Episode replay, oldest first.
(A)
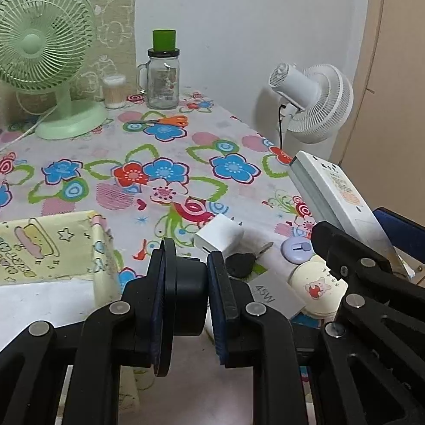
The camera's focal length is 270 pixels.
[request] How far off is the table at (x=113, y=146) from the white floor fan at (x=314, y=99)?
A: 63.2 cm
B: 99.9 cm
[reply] A
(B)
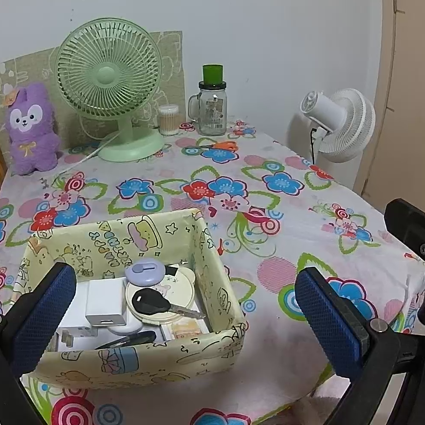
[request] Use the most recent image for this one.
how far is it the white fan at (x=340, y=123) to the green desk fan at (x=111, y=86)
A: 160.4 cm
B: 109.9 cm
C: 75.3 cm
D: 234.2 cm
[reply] C
